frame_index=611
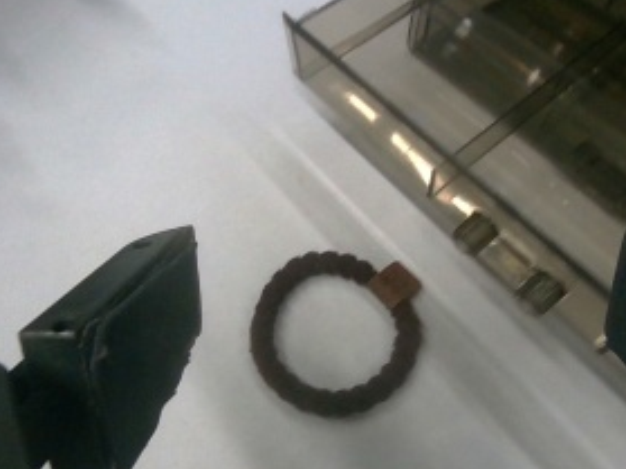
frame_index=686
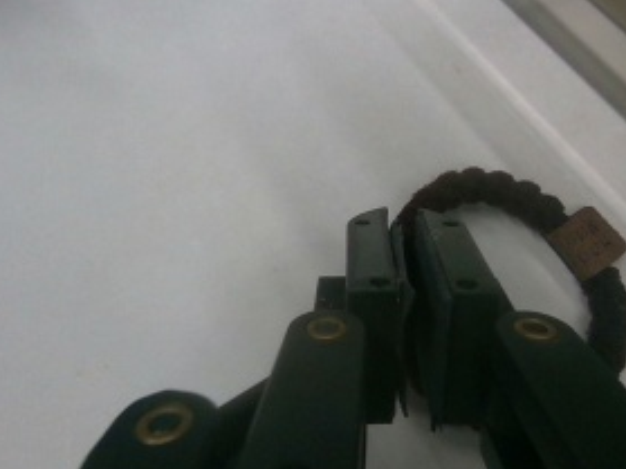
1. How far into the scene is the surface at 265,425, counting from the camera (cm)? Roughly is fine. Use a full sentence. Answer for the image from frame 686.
From the lens, the surface at 265,425 is about 5 cm away.
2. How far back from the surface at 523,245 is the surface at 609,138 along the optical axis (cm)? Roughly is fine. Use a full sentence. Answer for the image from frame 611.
Behind the surface at 523,245, at a greater camera distance, sits the surface at 609,138, by 4 cm.
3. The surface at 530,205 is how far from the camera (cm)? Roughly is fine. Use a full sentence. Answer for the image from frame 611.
The surface at 530,205 has a depth from the camera of 20 cm.
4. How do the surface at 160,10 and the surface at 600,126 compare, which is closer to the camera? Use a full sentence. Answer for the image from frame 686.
When the surface at 160,10 and the surface at 600,126 are compared by distance to the camera, the closer is the surface at 600,126.
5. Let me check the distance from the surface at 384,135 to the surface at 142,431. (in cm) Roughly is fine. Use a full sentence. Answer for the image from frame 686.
The surface at 142,431 lies at a distance from the surface at 384,135 of about 10 cm.
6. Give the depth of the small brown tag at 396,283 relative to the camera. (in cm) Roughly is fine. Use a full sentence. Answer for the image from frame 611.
The camera sees the small brown tag at 396,283 at a depth of 18 cm.
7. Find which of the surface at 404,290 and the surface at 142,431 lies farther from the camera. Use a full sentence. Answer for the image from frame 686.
Seen from the camera, of the surface at 404,290 and the surface at 142,431 the further one is the surface at 404,290.
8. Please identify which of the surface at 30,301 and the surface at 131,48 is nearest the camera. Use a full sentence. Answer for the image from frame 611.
Checking the surface at 30,301 against the surface at 131,48, the one with less depth is the surface at 30,301.
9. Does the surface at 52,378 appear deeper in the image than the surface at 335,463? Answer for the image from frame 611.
No
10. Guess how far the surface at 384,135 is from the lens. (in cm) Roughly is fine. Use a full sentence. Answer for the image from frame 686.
In camera coordinates, the surface at 384,135 has a depth of 13 cm.
